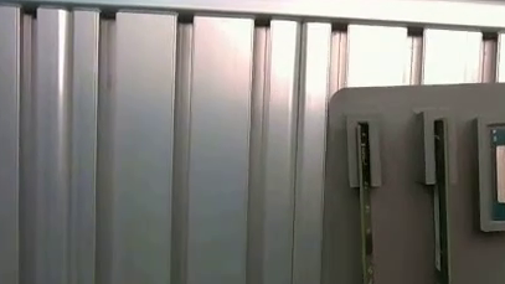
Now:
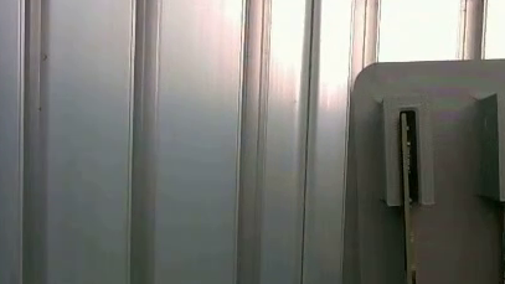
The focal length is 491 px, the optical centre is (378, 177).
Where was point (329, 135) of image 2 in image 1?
[312, 139]
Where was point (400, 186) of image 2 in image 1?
[357, 174]
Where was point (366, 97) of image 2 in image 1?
[337, 112]
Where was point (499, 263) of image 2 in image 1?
[432, 229]
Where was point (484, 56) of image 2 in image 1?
[423, 81]
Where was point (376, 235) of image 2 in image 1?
[345, 209]
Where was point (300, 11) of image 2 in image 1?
[292, 51]
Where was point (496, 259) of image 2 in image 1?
[431, 227]
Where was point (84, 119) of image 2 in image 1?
[140, 128]
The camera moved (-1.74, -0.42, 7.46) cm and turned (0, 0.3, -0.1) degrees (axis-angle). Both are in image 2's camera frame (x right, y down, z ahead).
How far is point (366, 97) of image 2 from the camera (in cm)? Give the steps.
Match in image 1: (337, 112)
Lens distortion: small
With the camera's turn undone = (337, 112) rotated by (0, -0.3, 0.1) degrees = (335, 112)
Disparity in x = 335 - 366 = -31 px
Pixels from centre = 335 - 378 = -43 px
Depth = (focal length × move right - pixels from centre × move ahead) / disparity = (491 × (-1.74) - (-43) × 7.46) / (-31) = (-854.34 - (-320.78)) / (-31) = -533.56 / (-31) = 17.2 cm
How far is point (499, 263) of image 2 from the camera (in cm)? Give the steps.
Match in image 1: (432, 229)
Lens distortion: small
With the camera's turn undone = (432, 229) rotated by (0, -0.3, 0.1) degrees = (429, 229)
Disparity in x = 429 - 499 = -70 px
Pixels from centre = 429 - 378 = 51 px
Depth = (focal length × move right - pixels from centre × move ahead) / disparity = (491 × (-1.74) - 51 × 7.46) / (-70) = (-854.34 - 380.46) / (-70) = -1234.8 / (-70) = 17.6 cm
